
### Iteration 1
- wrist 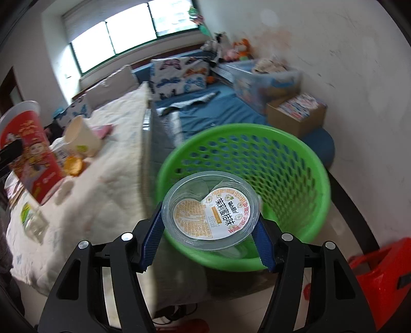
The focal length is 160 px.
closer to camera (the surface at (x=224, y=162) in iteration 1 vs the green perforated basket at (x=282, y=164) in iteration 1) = green perforated basket at (x=282, y=164) in iteration 1

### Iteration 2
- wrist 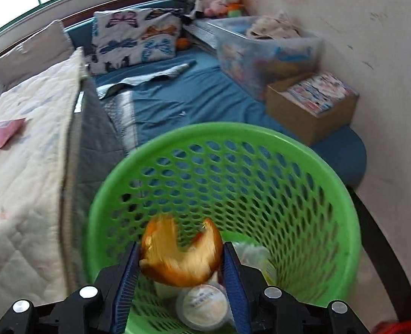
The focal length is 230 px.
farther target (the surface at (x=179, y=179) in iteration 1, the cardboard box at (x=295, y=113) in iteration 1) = cardboard box at (x=295, y=113) in iteration 1
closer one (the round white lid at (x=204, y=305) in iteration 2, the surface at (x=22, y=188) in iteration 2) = surface at (x=22, y=188) in iteration 2
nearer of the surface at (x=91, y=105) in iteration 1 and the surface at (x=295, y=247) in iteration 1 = surface at (x=295, y=247) in iteration 1
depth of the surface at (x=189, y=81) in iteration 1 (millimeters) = 1315
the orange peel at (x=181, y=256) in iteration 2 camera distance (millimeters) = 106
